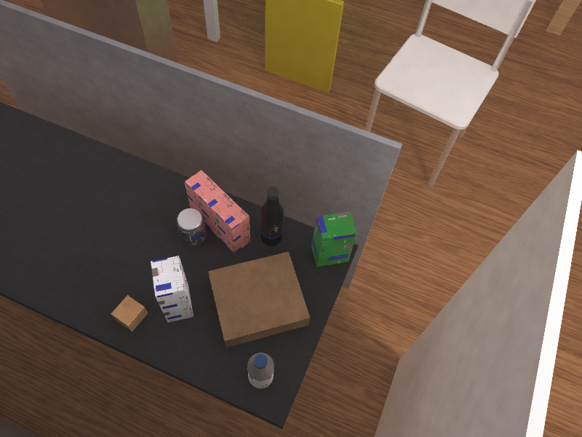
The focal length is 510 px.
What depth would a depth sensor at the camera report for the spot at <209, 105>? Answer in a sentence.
The spot at <209, 105> appears at a camera distance of 1.57 metres.
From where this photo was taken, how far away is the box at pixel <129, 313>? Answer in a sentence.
The distance from the camera to the box at pixel <129, 313> comes out to 1.27 metres.
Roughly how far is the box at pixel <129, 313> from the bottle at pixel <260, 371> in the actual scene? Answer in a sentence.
A straight line from the box at pixel <129, 313> to the bottle at pixel <260, 371> would be 0.37 metres long.
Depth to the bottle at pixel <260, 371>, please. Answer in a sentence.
In this image, the depth of the bottle at pixel <260, 371> is roughly 1.14 metres.
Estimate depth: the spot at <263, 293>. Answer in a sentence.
The camera sees the spot at <263, 293> at a depth of 1.30 metres.
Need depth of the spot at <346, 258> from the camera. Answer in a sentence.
The distance between the lens and the spot at <346, 258> is 1.40 metres.
